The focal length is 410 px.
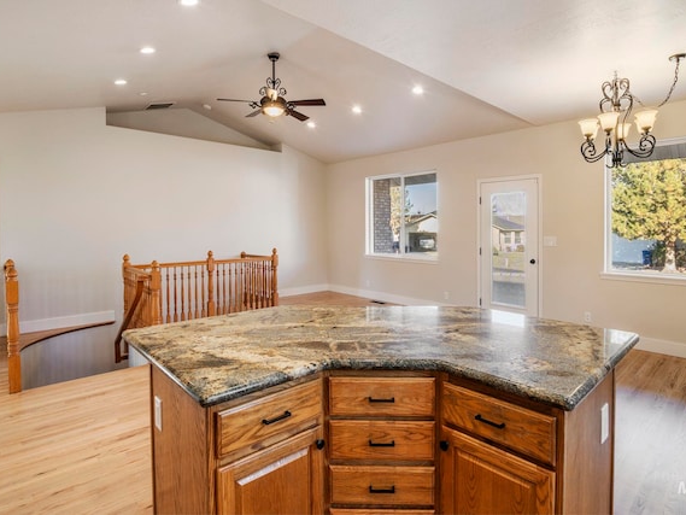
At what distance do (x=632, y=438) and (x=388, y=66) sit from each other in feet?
13.9

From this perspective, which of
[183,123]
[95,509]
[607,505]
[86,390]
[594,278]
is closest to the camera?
[607,505]

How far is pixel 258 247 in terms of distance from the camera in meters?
8.07

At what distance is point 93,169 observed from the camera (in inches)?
243

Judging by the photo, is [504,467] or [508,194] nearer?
[504,467]

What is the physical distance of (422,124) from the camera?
242 inches

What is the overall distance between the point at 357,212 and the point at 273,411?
281 inches

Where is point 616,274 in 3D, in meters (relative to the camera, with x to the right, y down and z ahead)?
(3.31, 0.20, 4.79)

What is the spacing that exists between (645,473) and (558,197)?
3.69 m

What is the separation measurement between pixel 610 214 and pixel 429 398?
458 cm

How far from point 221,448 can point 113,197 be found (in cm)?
618

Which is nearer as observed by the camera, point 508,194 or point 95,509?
point 95,509

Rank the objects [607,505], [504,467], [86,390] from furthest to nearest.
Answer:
1. [86,390]
2. [607,505]
3. [504,467]

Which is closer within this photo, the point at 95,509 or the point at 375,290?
the point at 95,509

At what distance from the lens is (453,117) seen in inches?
224

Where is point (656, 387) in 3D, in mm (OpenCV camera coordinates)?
(2870, 1191, 3617)

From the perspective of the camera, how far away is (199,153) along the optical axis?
723 centimetres

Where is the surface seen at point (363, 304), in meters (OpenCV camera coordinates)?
(0.38, 0.85, 7.33)

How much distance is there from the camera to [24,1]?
9.68 ft

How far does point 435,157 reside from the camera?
22.4 ft

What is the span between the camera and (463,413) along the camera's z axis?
1.42 m

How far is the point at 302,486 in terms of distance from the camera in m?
1.47

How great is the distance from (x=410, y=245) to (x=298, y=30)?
428cm
